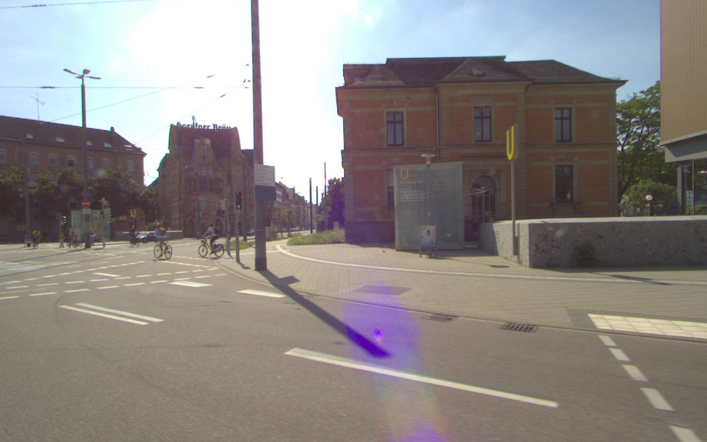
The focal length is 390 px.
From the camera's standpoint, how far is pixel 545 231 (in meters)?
12.2

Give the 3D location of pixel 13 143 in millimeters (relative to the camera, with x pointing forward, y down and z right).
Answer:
(61439, -11696, -53695)

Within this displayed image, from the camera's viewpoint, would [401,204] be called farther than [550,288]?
Yes

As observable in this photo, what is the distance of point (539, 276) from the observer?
34.9 feet

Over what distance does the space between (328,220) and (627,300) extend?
66647mm

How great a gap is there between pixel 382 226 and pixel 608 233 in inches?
703

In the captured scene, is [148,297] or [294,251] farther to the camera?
[294,251]

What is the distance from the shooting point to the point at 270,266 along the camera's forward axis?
15.6 meters

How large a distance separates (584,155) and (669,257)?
784 inches

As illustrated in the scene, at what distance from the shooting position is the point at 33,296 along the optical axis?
29.1ft

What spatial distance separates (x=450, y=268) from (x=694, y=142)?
3209 cm

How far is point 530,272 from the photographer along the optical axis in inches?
448

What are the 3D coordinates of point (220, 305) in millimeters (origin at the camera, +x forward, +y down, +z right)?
(8138, 1690, -2773)

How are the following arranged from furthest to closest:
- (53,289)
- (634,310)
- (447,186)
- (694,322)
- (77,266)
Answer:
(447,186) > (77,266) > (53,289) > (634,310) > (694,322)

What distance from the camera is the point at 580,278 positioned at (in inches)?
400

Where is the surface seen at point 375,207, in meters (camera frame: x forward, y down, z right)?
(29.02, -0.92, 1.59)

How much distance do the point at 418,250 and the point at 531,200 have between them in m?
13.6

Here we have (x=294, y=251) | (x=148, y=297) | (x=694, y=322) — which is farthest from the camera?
(x=294, y=251)

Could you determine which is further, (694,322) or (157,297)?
(157,297)

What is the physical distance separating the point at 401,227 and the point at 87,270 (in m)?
13.7

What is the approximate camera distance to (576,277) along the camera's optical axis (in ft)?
34.1

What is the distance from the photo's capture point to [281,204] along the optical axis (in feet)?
187

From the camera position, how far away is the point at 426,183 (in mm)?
20105
